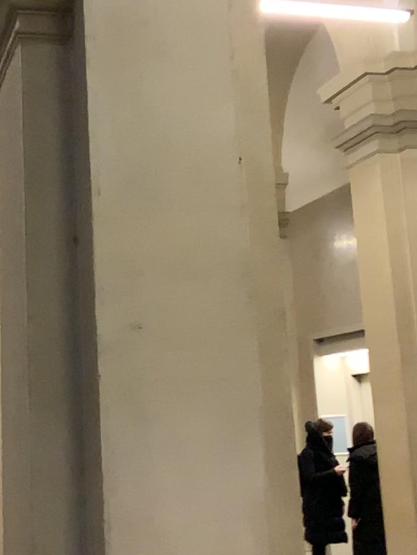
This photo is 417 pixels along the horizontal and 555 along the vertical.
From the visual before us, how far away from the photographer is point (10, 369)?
10.4 feet

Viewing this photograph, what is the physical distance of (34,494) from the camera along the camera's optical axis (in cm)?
316

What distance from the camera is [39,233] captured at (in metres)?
3.16

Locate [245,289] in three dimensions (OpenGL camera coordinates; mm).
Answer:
(115, -38, -3196)

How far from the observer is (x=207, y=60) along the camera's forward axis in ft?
10.8

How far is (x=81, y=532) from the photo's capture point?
3106 mm

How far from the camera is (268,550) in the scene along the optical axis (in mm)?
3151

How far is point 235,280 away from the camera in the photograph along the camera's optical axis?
3.19 meters

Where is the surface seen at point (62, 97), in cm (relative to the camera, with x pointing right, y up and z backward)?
(-47, 59, -319)

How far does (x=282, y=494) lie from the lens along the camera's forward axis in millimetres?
3271

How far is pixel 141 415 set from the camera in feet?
9.96

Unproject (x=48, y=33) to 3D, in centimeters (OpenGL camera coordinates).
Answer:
(-53, 82, -324)
